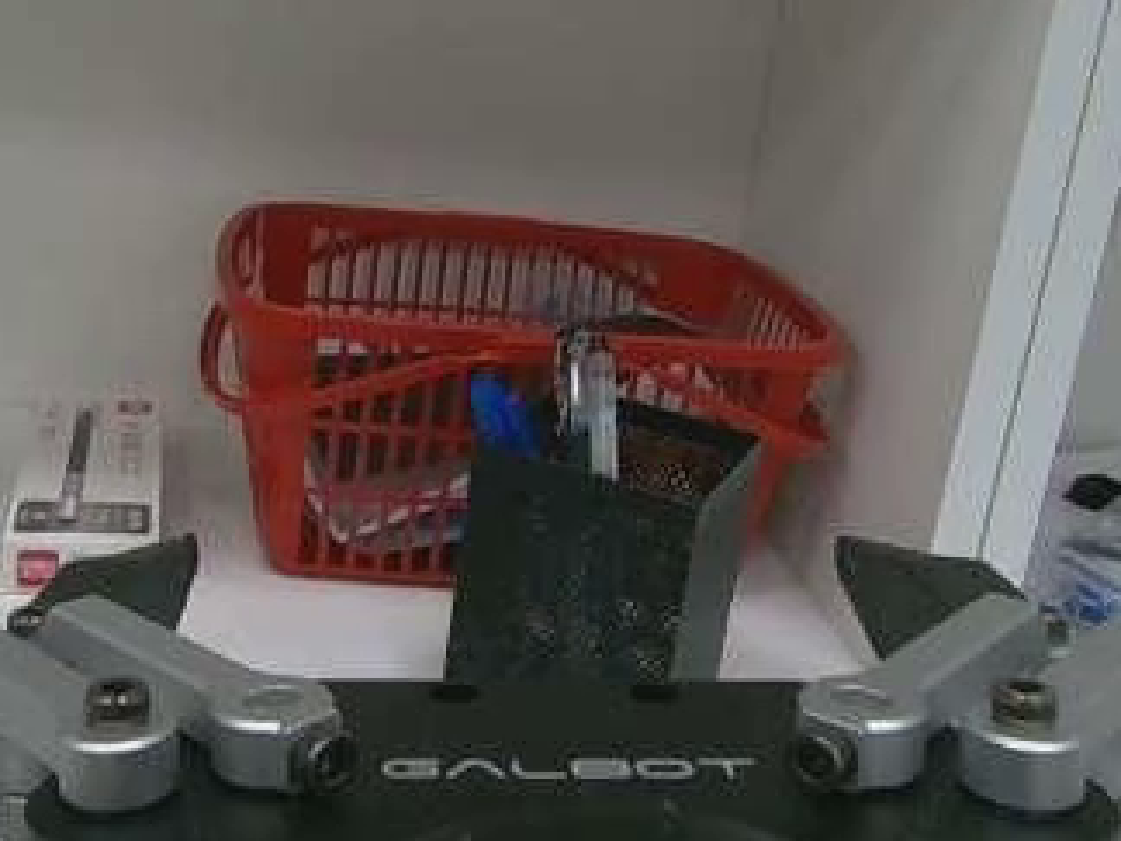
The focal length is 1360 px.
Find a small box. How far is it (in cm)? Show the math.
Position in the image: (91, 482)
Opposite edges: (12, 494), (160, 494)
Size in pixels = 160 - 12 = 148 px
Physical size: about 5.7 cm
Distance from the camera = focal length * physical size / size in pixels = 1360 * 5.7 / 148 = 52.4 cm
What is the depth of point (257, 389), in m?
0.508
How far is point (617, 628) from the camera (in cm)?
39.3
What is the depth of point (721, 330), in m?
0.649
